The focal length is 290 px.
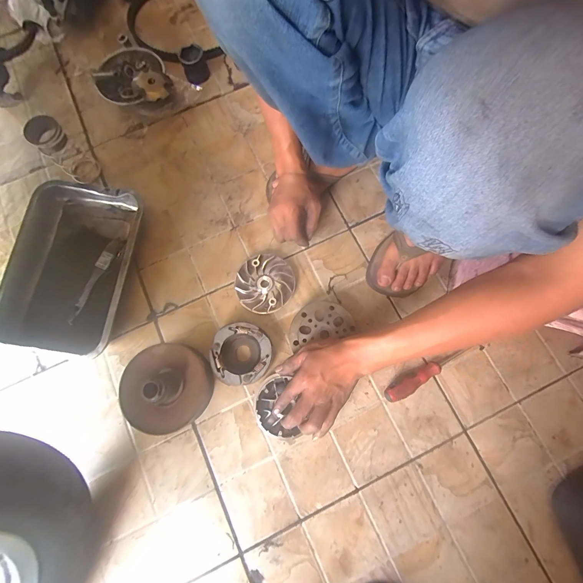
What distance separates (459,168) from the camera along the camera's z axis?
15.0cm

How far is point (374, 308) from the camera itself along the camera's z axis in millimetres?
532

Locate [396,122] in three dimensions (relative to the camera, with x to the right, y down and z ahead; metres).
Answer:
(0.064, -0.103, 0.178)

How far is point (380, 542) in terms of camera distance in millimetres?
447

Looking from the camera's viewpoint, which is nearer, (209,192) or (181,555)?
(181,555)

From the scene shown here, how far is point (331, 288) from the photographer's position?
0.538 meters

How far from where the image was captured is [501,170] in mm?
140

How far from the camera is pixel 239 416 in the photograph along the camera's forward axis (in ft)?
1.616

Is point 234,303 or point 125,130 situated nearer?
point 234,303

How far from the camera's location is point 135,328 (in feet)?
1.736

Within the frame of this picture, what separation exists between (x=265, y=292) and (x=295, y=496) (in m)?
0.337

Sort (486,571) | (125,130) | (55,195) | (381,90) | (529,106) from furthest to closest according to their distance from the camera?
(125,130) → (55,195) → (486,571) → (381,90) → (529,106)

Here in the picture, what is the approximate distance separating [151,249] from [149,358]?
0.211 meters

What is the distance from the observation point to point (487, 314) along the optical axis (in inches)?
12.31

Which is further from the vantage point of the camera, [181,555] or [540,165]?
[181,555]

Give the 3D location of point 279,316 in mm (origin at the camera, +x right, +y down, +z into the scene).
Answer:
(-21, 46, 528)

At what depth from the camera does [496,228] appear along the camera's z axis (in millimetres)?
163

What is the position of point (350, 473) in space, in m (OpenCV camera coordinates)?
(0.095, 0.294, 0.468)

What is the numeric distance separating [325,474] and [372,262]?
369 millimetres

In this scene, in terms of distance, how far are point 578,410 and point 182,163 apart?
0.853m

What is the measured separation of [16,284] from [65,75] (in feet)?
1.686

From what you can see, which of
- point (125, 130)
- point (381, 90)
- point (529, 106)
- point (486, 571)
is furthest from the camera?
point (125, 130)
